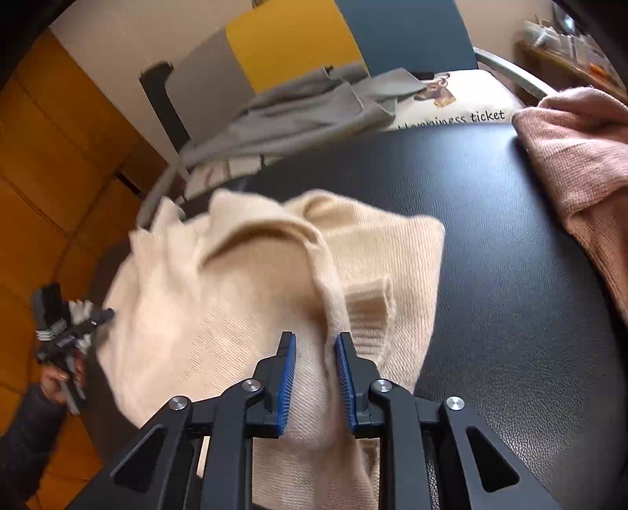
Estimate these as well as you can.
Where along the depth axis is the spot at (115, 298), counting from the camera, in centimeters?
27.9
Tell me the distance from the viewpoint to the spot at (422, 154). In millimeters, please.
213
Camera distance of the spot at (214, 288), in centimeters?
18.8
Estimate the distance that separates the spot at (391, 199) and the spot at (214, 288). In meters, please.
0.172
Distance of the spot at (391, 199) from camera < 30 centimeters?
Yep.
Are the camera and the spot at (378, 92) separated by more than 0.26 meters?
Yep.
